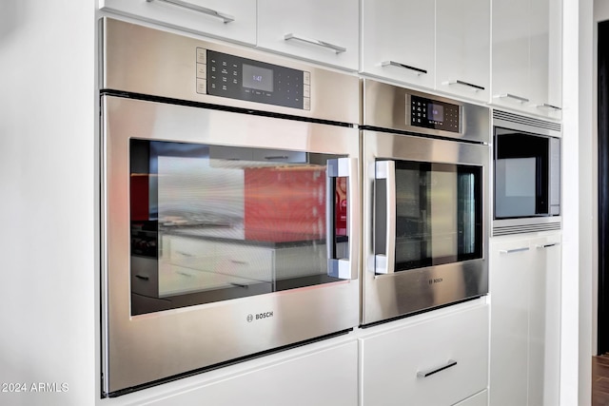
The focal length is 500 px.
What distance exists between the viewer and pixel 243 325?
1.15 m

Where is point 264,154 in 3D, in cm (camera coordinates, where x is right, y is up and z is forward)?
(-10, 11, 119)

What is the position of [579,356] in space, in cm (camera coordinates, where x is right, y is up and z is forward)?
(130, -72, 238)

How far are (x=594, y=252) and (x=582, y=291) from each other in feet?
5.37

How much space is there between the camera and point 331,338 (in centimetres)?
138

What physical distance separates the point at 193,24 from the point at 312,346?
839mm

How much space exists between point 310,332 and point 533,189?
137 cm

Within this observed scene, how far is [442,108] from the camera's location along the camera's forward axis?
1693 millimetres

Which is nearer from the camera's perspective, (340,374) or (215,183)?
(215,183)

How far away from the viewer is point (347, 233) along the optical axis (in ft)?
4.41

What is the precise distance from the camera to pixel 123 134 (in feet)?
3.09

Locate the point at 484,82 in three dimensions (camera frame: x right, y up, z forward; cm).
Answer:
(68, 45, 189)

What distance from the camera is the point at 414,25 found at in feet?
5.18

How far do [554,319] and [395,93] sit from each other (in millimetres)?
1506

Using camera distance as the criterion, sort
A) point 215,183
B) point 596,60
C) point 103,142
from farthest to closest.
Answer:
1. point 596,60
2. point 215,183
3. point 103,142

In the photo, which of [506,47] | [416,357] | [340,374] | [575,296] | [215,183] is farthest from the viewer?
[575,296]

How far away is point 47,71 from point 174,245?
16.1 inches

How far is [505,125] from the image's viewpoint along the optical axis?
2.00 metres

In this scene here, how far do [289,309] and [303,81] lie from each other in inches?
22.6

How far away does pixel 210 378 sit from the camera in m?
1.11

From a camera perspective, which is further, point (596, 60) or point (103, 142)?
point (596, 60)

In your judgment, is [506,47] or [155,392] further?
[506,47]

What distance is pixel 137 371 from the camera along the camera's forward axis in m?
0.97
